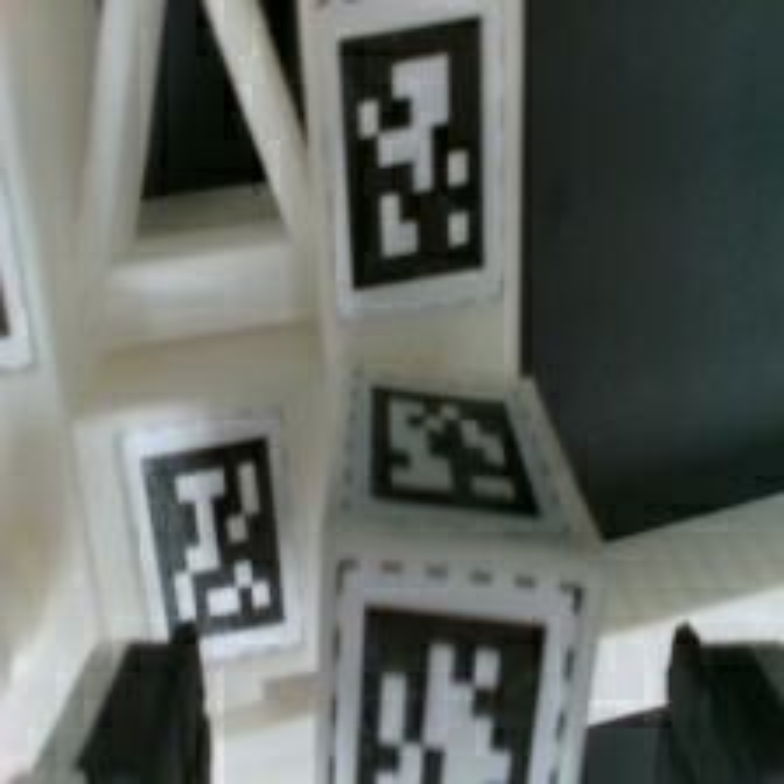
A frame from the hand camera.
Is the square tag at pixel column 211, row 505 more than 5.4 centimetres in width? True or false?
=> false
